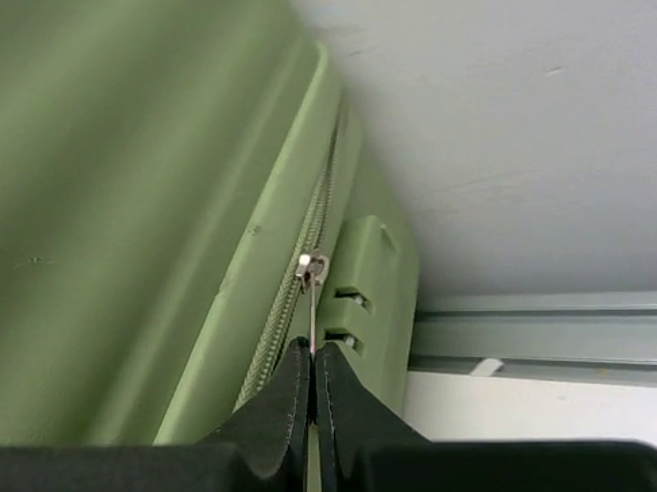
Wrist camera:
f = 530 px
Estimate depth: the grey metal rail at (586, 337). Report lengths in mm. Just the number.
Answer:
246
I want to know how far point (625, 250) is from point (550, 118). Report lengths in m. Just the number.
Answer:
0.079
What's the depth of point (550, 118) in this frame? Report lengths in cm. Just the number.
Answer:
20.7
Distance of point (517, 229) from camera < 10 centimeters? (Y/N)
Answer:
N
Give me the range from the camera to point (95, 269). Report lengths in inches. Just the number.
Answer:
4.6
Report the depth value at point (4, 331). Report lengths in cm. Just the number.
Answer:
10.6
